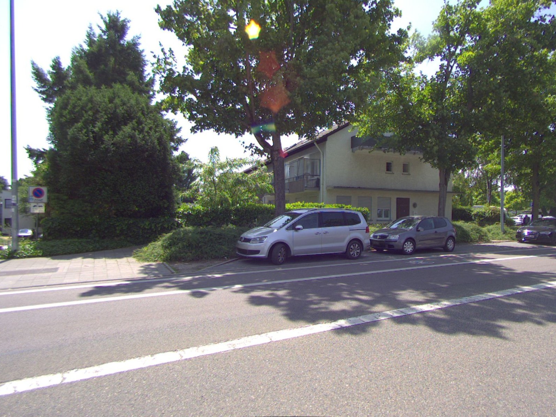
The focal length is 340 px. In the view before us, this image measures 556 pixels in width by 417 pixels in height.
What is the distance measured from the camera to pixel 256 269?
30.3 feet

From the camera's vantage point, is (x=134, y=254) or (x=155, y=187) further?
(x=155, y=187)

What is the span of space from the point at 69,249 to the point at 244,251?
6.19m

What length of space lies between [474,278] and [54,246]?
41.4 ft

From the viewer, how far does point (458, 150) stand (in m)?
17.3

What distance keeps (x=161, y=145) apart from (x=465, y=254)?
510 inches

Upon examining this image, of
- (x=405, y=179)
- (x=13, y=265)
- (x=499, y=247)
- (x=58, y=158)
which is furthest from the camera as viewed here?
(x=405, y=179)

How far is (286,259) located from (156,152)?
7398 mm

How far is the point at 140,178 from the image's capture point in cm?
1427

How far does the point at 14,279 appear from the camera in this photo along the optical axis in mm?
7931

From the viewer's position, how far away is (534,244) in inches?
669

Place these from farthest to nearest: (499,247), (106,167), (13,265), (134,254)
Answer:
(499,247), (106,167), (134,254), (13,265)

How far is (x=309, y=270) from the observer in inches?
352

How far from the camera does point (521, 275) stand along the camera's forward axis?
7.66 metres

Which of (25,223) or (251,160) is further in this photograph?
(25,223)

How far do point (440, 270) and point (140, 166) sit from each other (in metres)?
11.8

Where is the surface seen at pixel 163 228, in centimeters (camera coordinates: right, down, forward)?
(-497, 86, 1514)

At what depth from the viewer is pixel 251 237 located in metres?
10.5

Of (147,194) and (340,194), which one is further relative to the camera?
(340,194)

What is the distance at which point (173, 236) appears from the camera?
38.4ft

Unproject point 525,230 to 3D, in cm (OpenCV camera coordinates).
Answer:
(1396, 121, 1870)

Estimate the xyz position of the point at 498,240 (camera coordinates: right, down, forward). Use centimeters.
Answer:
(1214, 170, 1828)

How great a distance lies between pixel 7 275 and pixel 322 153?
20015 millimetres
